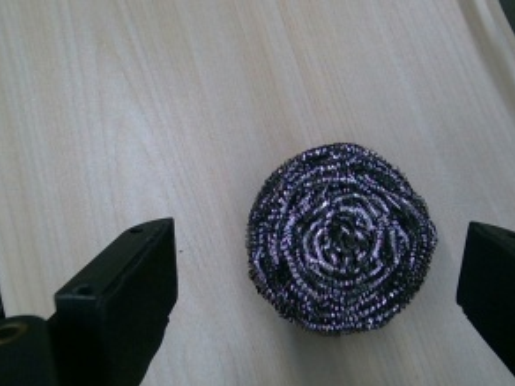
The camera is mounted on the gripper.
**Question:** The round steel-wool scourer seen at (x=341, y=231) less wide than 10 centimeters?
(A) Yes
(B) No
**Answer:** A

